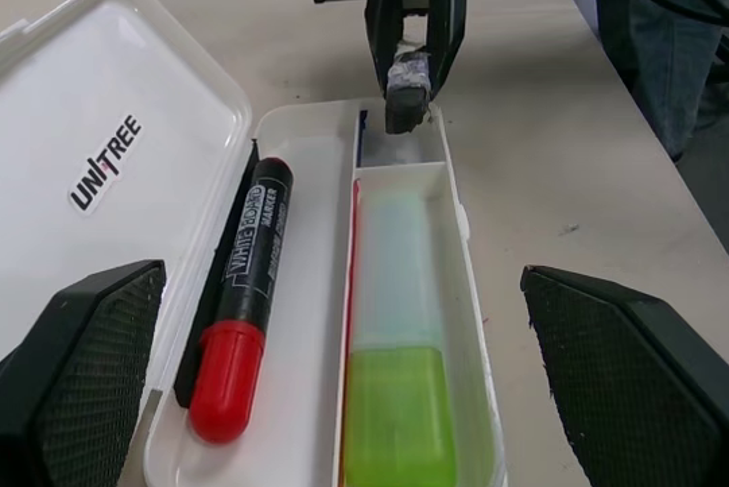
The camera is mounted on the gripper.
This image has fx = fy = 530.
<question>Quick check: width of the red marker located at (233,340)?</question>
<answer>1.5 centimeters</answer>
